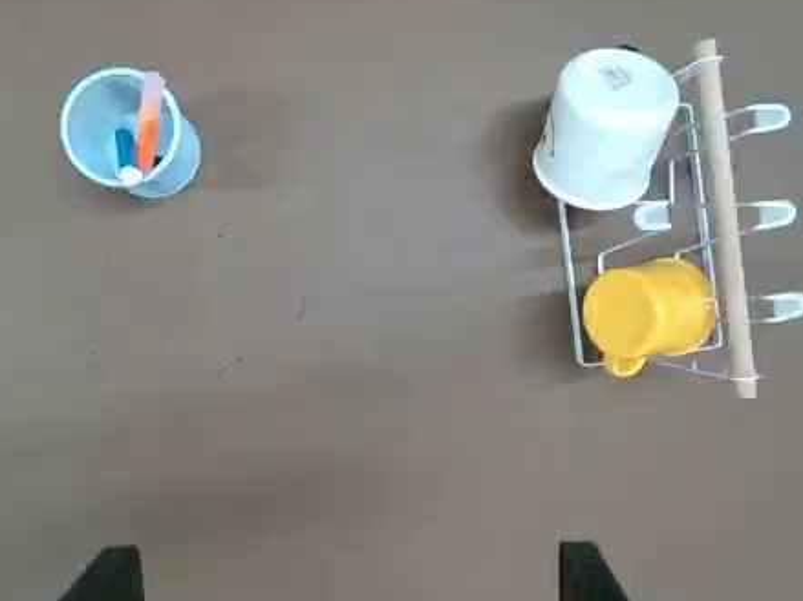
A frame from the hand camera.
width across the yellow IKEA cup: 9.8 cm.
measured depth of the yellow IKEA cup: 48.9 cm.
